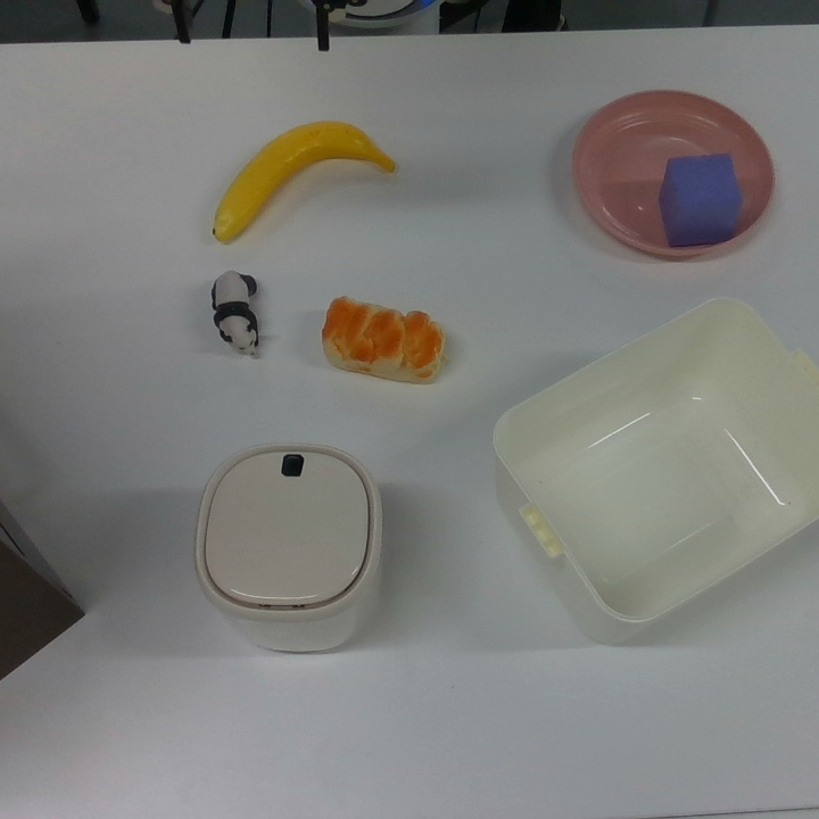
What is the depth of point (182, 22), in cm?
66.7
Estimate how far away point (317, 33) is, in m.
0.67
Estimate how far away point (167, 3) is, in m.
0.65
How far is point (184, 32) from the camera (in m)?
0.67
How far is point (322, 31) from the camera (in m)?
0.67
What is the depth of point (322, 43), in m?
0.68
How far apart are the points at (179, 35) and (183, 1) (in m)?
0.02
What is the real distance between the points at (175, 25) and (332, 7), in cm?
10.6
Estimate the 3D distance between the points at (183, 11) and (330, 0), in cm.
10.2
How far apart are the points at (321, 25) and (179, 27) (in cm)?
9.3
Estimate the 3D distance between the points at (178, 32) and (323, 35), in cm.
9.6
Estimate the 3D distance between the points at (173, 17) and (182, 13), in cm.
1.2
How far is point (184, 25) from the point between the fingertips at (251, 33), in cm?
4.4
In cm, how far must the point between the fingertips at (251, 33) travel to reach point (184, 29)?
4.4
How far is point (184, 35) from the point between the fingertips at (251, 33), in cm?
4.4
